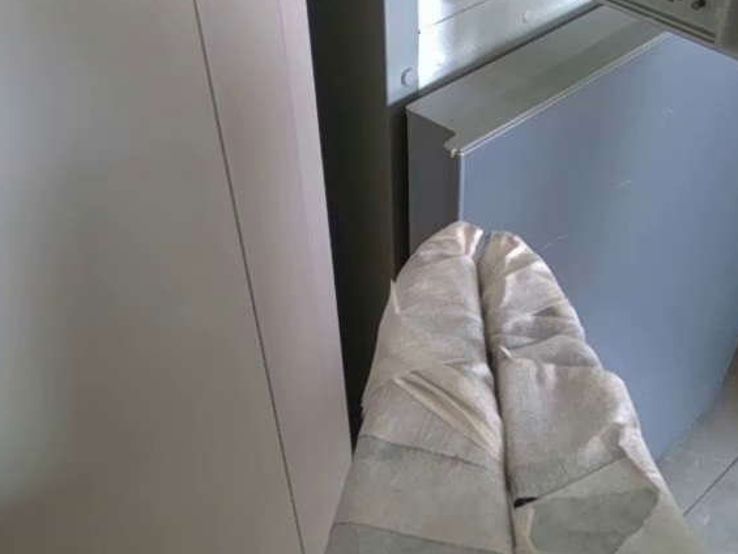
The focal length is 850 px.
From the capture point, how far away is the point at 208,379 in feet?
1.882

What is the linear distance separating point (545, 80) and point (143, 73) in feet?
0.830

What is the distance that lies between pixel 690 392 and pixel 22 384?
0.883 m

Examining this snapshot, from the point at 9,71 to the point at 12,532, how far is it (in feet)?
0.946

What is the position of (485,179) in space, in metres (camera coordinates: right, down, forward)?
(0.068, -0.059, 0.521)

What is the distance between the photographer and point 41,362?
47.3cm

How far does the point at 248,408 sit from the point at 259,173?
193 mm

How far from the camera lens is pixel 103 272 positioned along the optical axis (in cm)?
47.2

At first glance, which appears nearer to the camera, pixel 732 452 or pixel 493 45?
pixel 493 45

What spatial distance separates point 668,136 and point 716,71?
6.4 centimetres

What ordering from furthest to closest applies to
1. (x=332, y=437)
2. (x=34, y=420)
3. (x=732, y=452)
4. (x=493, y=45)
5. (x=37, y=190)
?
(x=732, y=452)
(x=332, y=437)
(x=493, y=45)
(x=34, y=420)
(x=37, y=190)

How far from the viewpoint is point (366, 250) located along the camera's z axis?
24.29 inches

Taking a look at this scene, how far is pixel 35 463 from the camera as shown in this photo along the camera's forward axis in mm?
509

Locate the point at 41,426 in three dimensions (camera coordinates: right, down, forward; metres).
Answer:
(-0.188, 0.085, 0.496)

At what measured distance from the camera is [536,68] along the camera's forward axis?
55.7 cm

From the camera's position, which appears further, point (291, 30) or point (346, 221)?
point (346, 221)

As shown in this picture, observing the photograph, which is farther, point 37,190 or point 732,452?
point 732,452

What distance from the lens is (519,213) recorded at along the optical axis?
56.6cm

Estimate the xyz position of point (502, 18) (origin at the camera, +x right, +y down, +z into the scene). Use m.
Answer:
(0.085, -0.168, 0.563)

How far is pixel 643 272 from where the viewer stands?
0.778m

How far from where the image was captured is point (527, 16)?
0.577 metres

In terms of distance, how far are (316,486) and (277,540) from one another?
2.28 inches

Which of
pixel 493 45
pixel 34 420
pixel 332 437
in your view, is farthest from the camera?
pixel 332 437
